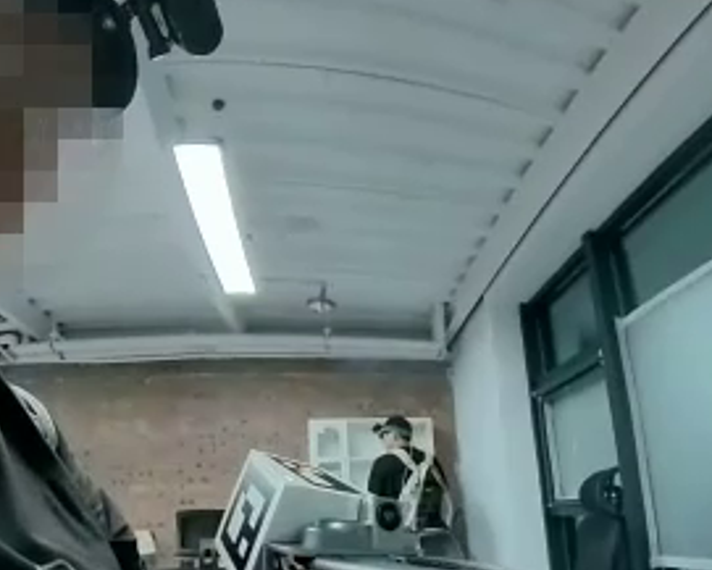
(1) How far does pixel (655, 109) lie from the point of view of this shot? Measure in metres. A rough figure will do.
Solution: Approx. 1.32 m.
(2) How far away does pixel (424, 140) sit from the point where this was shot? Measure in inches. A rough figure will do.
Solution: Approx. 81 in.
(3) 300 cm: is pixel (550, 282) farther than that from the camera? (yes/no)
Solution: No.
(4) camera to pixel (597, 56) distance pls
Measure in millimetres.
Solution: Approx. 1487 mm.
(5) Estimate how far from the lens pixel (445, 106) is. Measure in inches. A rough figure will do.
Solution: Approx. 74 in.
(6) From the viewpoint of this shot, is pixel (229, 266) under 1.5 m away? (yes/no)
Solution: No.
